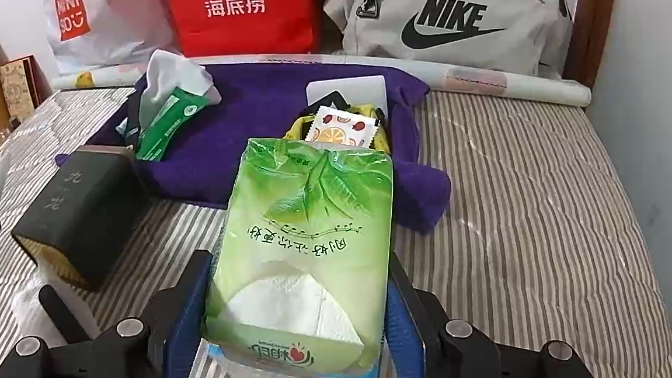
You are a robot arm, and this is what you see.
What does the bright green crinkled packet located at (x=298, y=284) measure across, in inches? ~2.0 in
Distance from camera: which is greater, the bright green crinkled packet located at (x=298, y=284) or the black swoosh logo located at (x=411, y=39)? the black swoosh logo
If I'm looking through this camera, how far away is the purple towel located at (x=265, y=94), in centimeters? ~45.1 cm
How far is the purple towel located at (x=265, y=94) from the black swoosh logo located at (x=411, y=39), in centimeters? ~20.5 cm
